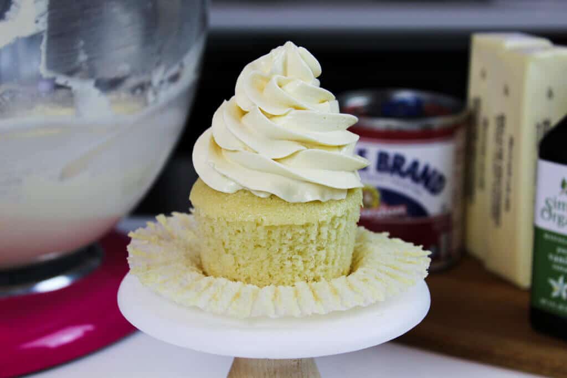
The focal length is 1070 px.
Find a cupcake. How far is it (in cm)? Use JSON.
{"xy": [278, 178], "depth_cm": 40.6}
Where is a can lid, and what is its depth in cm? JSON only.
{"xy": [402, 109], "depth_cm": 60.1}
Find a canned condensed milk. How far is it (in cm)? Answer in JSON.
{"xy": [412, 166], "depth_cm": 57.4}
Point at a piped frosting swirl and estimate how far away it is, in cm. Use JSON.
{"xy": [281, 134], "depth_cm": 41.0}
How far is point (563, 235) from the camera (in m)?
0.48
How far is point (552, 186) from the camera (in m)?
0.48
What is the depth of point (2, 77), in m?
0.45
